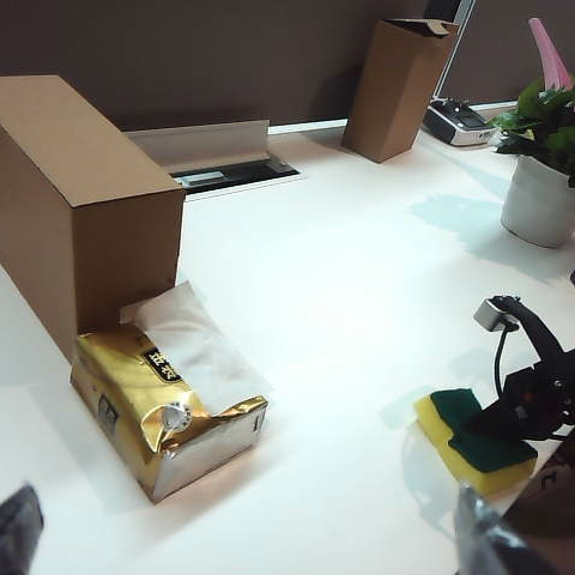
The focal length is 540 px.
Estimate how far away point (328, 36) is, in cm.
97.9
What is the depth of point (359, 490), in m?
0.456
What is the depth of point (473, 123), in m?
1.303
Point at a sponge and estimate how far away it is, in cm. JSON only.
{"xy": [492, 464], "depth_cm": 47.4}
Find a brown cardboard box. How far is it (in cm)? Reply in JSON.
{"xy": [79, 215], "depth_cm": 38.0}
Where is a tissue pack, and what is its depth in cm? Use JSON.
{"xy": [157, 422], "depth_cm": 39.1}
